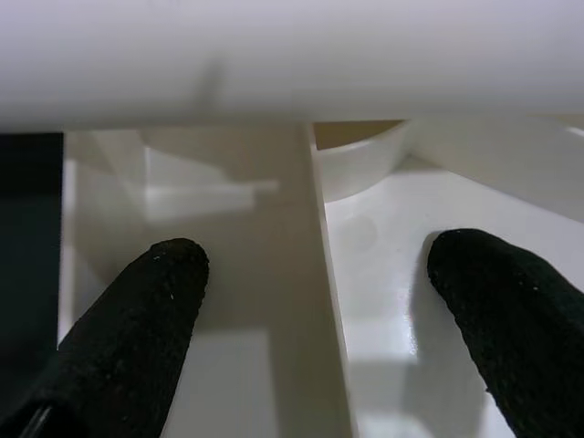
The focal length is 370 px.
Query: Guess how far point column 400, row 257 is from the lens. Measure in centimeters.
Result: It's roughly 10.7 centimeters from the lens.
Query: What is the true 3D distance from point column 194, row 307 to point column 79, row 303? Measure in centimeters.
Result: Roughly 2.6 centimeters in a straight line.
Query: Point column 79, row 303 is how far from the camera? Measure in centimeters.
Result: Its depth is about 7.2 centimeters.
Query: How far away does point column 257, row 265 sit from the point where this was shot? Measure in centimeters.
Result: The camera is 10.9 centimeters from point column 257, row 265.
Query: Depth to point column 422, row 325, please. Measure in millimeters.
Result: Approximately 96 millimeters.
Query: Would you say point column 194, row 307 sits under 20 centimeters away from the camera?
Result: yes
